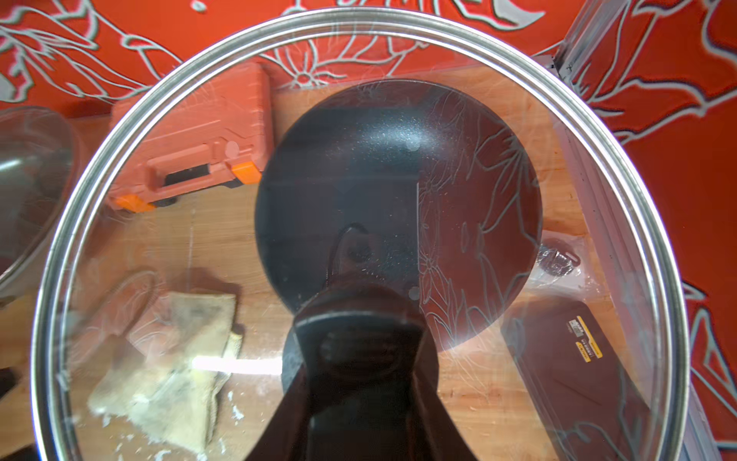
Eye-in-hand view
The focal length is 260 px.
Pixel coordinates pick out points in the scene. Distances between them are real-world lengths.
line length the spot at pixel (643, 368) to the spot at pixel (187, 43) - 62 cm
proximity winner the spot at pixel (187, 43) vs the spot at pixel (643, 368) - The spot at pixel (643, 368)
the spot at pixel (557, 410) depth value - 25 cm
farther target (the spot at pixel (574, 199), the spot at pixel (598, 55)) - The spot at pixel (598, 55)
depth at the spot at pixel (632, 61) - 35 cm
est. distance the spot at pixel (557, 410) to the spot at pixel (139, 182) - 58 cm
